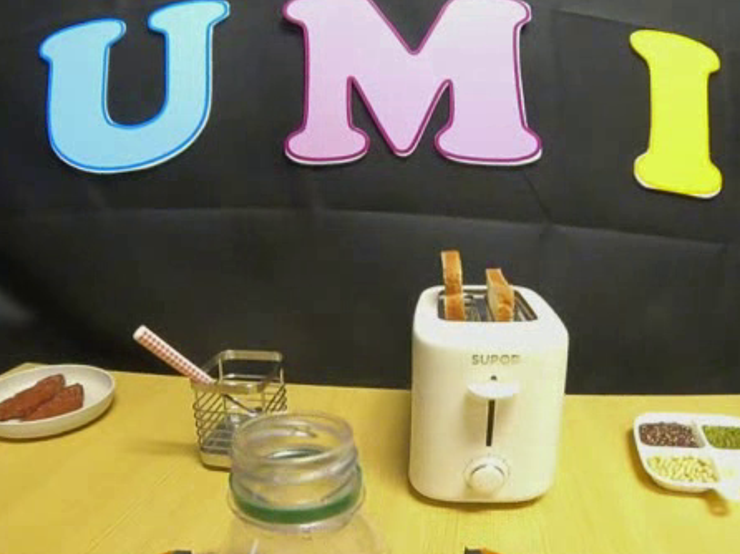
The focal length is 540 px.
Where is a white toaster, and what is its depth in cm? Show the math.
Position in the image: (485, 382)
Edge pixels: (412, 391), (563, 395)
Size in pixels = √((563 - 412)² + (395 - 391)²) = 151 px
Physical size ≈ 11.8 cm
Distance from the camera = focal length × physical size / size in pixels = 540 × 11.8 / 151 = 42.2 cm
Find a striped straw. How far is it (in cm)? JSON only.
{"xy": [183, 365], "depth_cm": 46.0}
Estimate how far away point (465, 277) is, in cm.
70.0
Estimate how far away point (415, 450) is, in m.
0.43
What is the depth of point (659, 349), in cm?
70.0
